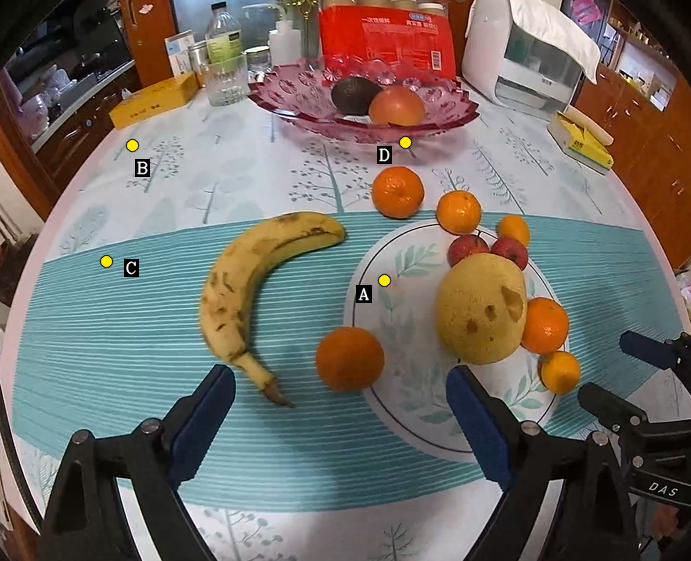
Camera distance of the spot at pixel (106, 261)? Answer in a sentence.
The depth is 21.1 cm.
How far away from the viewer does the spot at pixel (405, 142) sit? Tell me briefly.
Roughly 31.6 cm.
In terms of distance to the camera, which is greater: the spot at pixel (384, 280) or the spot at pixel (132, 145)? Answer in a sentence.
The more distant is the spot at pixel (132, 145).
